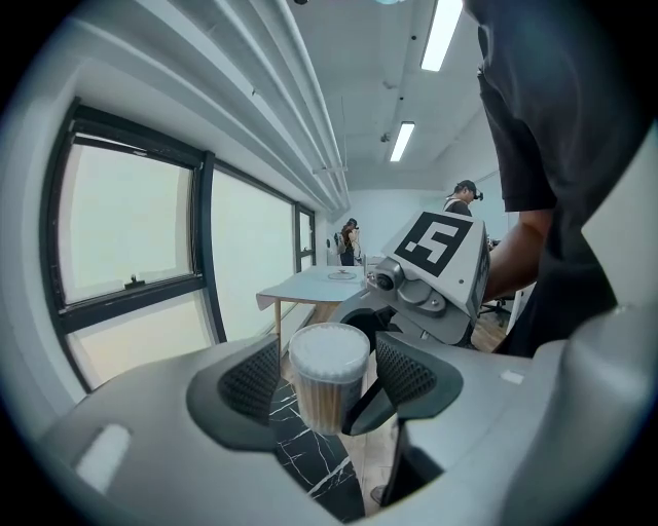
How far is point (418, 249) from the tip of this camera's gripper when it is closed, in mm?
96

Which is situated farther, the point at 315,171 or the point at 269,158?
the point at 315,171

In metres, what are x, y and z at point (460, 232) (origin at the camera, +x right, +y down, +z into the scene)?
(0.110, -0.022, 0.108)

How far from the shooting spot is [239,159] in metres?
1.014

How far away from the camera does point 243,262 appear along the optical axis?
54.38 inches

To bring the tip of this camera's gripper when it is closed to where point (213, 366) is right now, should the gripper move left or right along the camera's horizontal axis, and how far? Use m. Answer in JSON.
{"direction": "left", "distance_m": 0.052}

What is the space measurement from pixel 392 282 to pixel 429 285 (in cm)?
3.3

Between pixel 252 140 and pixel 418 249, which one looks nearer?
pixel 418 249

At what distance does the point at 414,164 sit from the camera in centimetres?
380.8

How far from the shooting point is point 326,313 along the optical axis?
2.504m

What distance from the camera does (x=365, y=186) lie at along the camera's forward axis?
4.102 meters

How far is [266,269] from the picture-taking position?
178.5cm

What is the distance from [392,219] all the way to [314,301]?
3.838 m

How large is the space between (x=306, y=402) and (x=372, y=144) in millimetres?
4121

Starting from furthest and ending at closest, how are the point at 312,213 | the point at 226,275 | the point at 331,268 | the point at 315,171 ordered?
1. the point at 312,213
2. the point at 331,268
3. the point at 315,171
4. the point at 226,275

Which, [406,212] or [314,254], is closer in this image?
[314,254]

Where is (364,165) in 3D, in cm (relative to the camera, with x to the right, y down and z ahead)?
(99.4, -267.0, 403.0)

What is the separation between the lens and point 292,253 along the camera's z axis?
99.18 inches

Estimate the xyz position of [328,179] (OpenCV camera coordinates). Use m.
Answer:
(-0.021, -1.180, 2.160)

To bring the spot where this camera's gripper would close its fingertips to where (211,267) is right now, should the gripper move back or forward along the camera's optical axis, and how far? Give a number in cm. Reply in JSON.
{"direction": "forward", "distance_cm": 81.6}

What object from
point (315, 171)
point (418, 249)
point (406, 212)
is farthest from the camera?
point (406, 212)

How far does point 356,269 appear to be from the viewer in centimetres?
197.8

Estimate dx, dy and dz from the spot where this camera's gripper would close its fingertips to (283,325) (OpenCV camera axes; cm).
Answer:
(-63.7, 85.0, 184.5)

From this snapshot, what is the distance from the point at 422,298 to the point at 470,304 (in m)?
0.039

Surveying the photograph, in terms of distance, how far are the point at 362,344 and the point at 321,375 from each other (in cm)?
3.8

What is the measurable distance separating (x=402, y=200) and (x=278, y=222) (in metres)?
3.568

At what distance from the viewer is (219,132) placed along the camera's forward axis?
64.2 centimetres
